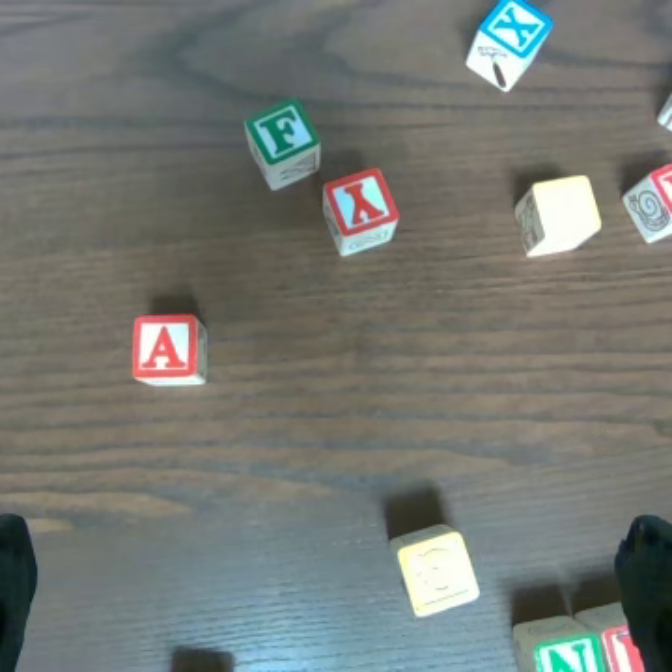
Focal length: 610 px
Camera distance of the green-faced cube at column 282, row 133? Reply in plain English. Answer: From the lens, the green-faced cube at column 282, row 133 is about 0.308 m away.
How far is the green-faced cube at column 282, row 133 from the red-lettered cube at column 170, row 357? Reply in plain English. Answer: The vector from the green-faced cube at column 282, row 133 to the red-lettered cube at column 170, row 357 has a length of 0.126 m.
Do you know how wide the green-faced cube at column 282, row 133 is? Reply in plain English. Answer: Edge to edge, the green-faced cube at column 282, row 133 spans 0.034 m.
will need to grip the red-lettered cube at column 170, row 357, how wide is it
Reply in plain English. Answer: The red-lettered cube at column 170, row 357 is roughly 0.034 m across.
